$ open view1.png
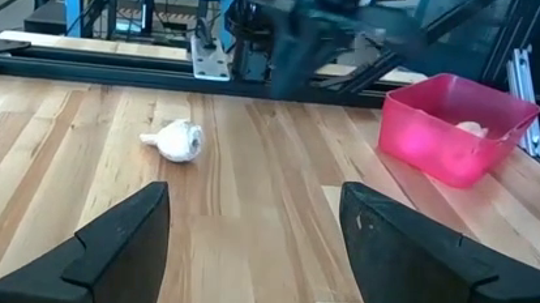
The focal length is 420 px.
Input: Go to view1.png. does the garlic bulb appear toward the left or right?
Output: left
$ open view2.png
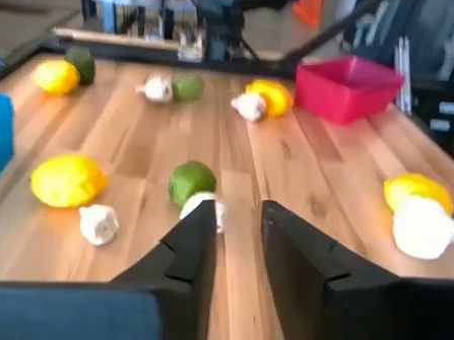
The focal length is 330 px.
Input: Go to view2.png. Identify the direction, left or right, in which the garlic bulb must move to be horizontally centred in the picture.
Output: right
